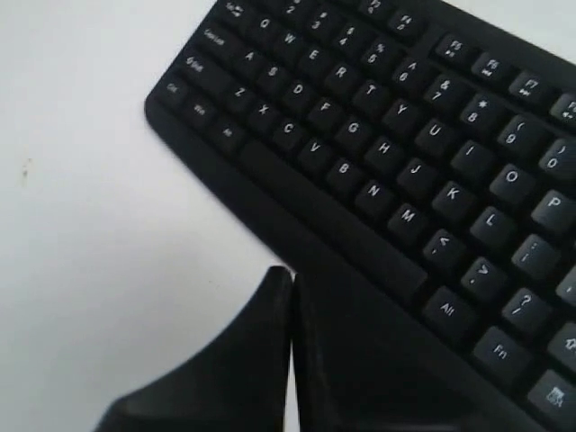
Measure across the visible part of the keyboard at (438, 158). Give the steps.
True size ≈ 13.1 cm
Edges: (352, 273), (527, 42)
Apparent size = √((527 - 352)² + (273 - 42)²) = 290 px
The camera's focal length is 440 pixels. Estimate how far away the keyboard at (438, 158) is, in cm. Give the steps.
Depth = focal length · true size / apparent size = 440 · 13.1 / 290 = 19.9 cm
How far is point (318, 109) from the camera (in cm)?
22.7
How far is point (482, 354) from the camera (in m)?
0.179
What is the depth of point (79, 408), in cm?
25.8
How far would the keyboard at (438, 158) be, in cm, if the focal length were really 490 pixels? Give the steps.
Depth = focal length · true size / apparent size = 490 · 13.1 / 290 = 22.1 cm
